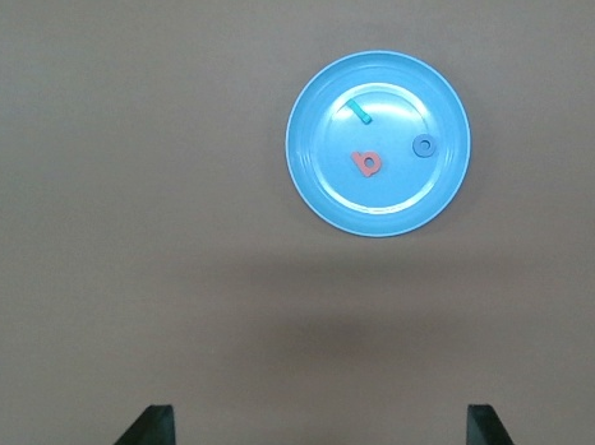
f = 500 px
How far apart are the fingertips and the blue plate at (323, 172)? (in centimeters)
The blue plate at (323, 172) sits 40.7 centimeters from the gripper's fingertips.

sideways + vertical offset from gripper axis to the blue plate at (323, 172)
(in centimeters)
Aligning the claw with the blue plate at (323, 172) in the gripper's own frame takes 2.4 centimeters left and 9.0 centimeters up.

